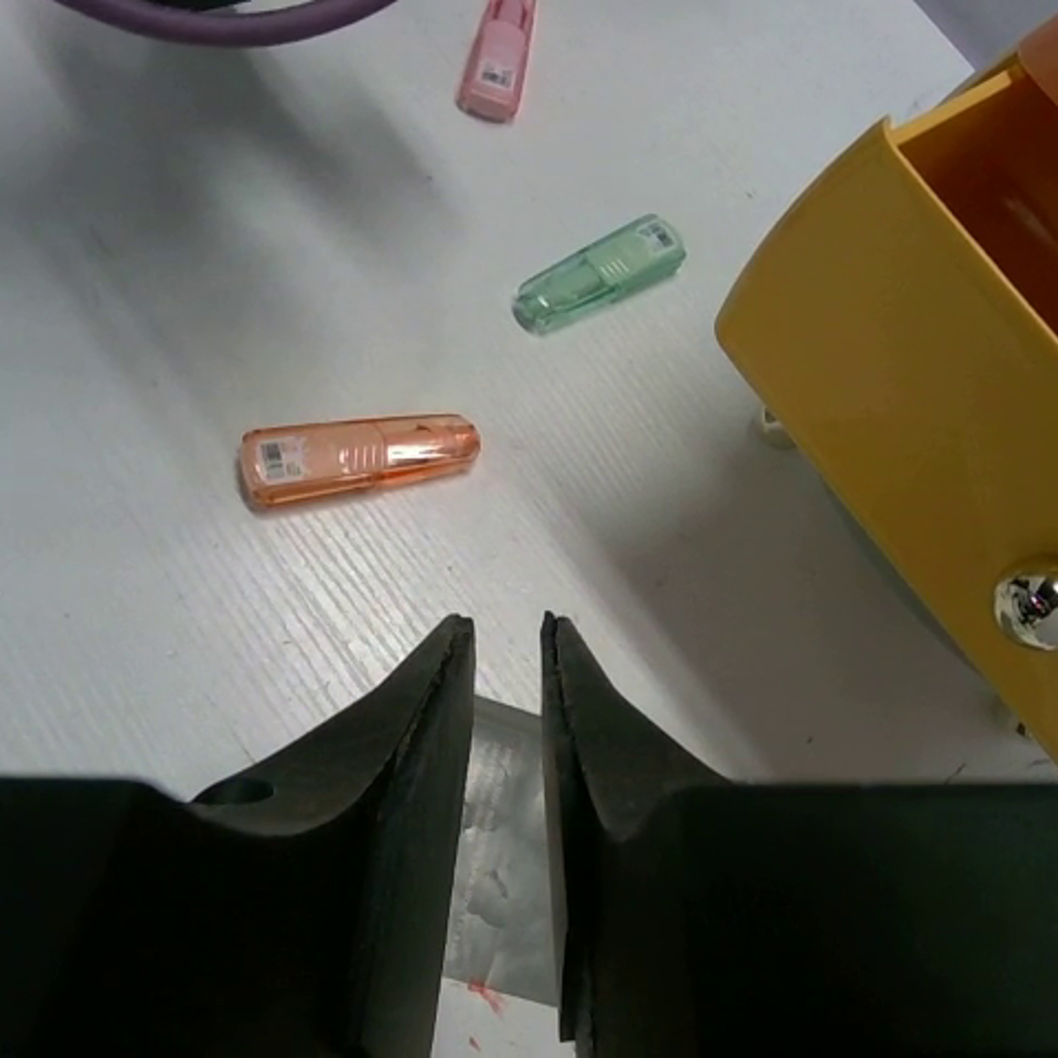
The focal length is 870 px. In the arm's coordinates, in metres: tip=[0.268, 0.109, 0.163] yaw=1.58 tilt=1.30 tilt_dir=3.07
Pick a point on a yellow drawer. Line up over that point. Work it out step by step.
Yellow drawer: pixel (951, 419)
Spot straight below the gripper: (391, 765)
Offset right in the image ≈ 0.110 m
Offset up in the image ≈ 0.064 m
Image right, in the arm's axes = (cos(yaw), sin(yaw)) = (cos(1.58), sin(1.58)) = (-0.009, 1.000)
Image up, in the arm's axes = (-sin(yaw), cos(yaw)) = (-1.000, -0.009)
Move = offset right * image right + offset up * image up = 0.110 * (-0.009, 1.000) + 0.064 * (-1.000, -0.009) = (-0.065, 0.109) m
Goal = tip + move = (0.268, 0.109) + (-0.065, 0.109) = (0.203, 0.218) m
Distance to move = sqrt((-0.065)^2 + 0.109^2) = 0.127 m
Lined up already (within 0.02 m)? 0.127 >= 0.02, so no
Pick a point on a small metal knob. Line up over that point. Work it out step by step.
Small metal knob: pixel (1039, 600)
Spot straight below the gripper: (391, 765)
Offset right in the image ≈ 0.130 m
Offset up in the image ≈ 0.023 m
Image right, in the arm's axes = (cos(yaw), sin(yaw)) = (cos(1.58), sin(1.58)) = (-0.009, 1.000)
Image up, in the arm's axes = (-sin(yaw), cos(yaw)) = (-1.000, -0.009)
Move = offset right * image right + offset up * image up = 0.130 * (-0.009, 1.000) + 0.023 * (-1.000, -0.009) = (-0.024, 0.130) m
Goal = tip + move = (0.268, 0.109) + (-0.024, 0.130) = (0.244, 0.239) m
Distance to move = sqrt((-0.024)^2 + 0.130^2) = 0.132 m
Lined up already (within 0.02 m)? 0.132 >= 0.02, so no
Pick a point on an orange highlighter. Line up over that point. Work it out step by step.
Orange highlighter: pixel (294, 463)
Spot straight below the gripper: (391, 765)
Offset right in the image ≈ -0.042 m
Offset up in the image ≈ 0.095 m
Image right, in the arm's axes = (cos(yaw), sin(yaw)) = (cos(1.58), sin(1.58)) = (-0.009, 1.000)
Image up, in the arm's axes = (-sin(yaw), cos(yaw)) = (-1.000, -0.009)
Move = offset right * image right + offset up * image up = -0.042 * (-0.009, 1.000) + 0.095 * (-1.000, -0.009) = (-0.095, -0.043) m
Goal = tip + move = (0.268, 0.109) + (-0.095, -0.043) = (0.173, 0.066) m
Distance to move = sqrt((-0.095)^2 + (-0.043)^2) = 0.104 m
Lined up already (within 0.02 m)? 0.104 >= 0.02, so no
